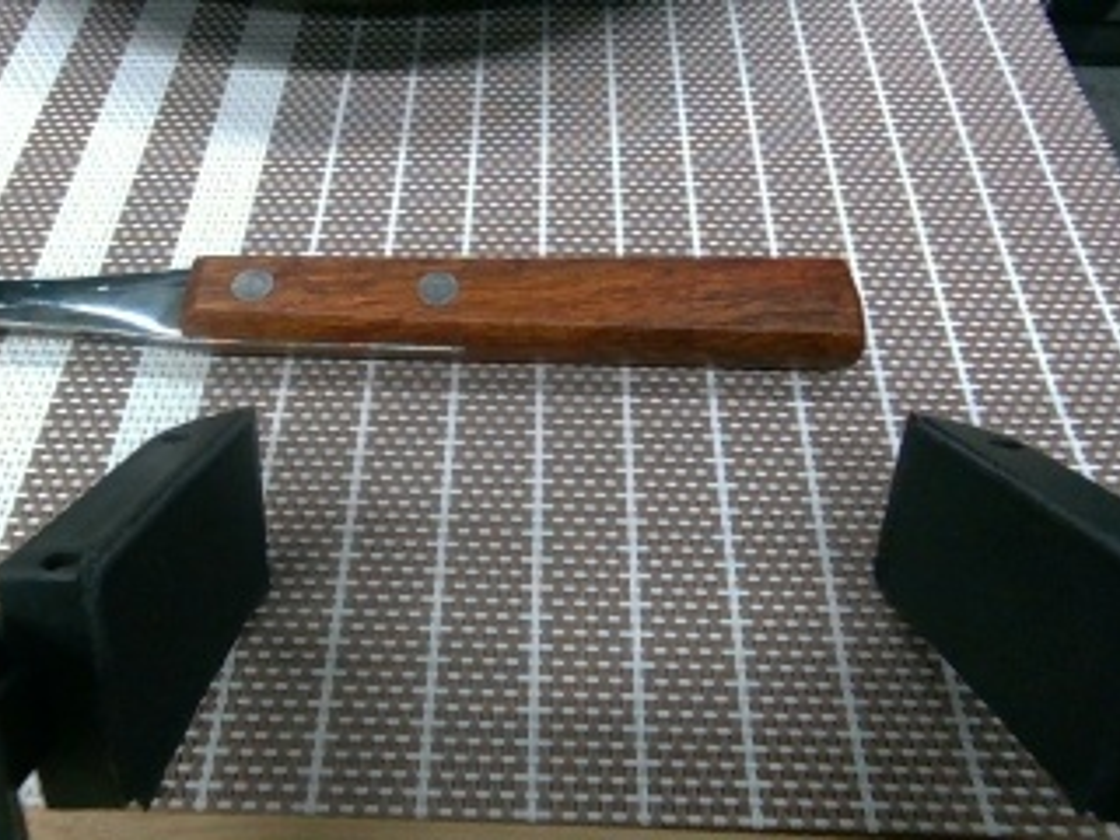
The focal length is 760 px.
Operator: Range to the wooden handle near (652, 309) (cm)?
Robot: 10.7 cm
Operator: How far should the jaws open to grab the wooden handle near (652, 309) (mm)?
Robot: 14 mm
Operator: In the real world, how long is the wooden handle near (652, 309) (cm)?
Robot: 9.5 cm
